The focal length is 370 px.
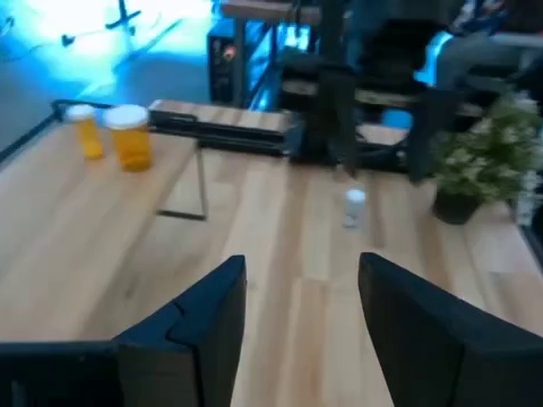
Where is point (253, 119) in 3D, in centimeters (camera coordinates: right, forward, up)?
(-4.0, 84.6, 19.4)

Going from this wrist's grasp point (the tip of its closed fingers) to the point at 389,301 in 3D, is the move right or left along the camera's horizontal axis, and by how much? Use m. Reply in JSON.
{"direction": "right", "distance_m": 0.018}

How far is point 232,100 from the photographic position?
8.431 feet

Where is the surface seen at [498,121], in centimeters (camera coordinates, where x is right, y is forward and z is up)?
(30.1, 48.5, 10.9)

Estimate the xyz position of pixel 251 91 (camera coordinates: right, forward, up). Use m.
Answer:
(-0.130, 2.421, 0.742)

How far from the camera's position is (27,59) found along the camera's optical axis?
10.632ft

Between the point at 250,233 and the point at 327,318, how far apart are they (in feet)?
0.590

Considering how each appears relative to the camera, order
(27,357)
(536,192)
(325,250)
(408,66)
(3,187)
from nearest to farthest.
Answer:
(27,357) → (408,66) → (3,187) → (325,250) → (536,192)

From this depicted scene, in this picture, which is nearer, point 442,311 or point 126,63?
point 442,311

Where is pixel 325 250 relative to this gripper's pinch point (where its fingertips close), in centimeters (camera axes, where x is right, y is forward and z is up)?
(7.2, 44.7, -5.1)

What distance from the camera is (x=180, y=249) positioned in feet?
1.772

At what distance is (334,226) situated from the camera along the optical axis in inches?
23.61

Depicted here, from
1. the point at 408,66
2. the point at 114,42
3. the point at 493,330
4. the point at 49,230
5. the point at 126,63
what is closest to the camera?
the point at 493,330

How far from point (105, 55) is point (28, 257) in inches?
140.16

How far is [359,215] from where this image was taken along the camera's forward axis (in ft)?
2.047

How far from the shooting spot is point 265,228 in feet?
1.920

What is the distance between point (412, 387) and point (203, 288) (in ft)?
0.159

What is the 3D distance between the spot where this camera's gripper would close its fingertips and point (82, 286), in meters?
0.262

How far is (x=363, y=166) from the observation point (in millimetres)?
731

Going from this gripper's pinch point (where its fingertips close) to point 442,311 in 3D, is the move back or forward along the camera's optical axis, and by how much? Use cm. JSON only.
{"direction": "back", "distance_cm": 4.1}

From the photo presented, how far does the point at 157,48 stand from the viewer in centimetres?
351.8

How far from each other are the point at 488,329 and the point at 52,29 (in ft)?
14.985

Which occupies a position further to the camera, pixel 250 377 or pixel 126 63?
pixel 126 63

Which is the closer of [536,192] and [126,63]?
[536,192]

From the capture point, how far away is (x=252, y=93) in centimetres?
242.5

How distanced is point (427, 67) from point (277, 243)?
0.332 meters

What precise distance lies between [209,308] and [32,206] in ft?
1.264
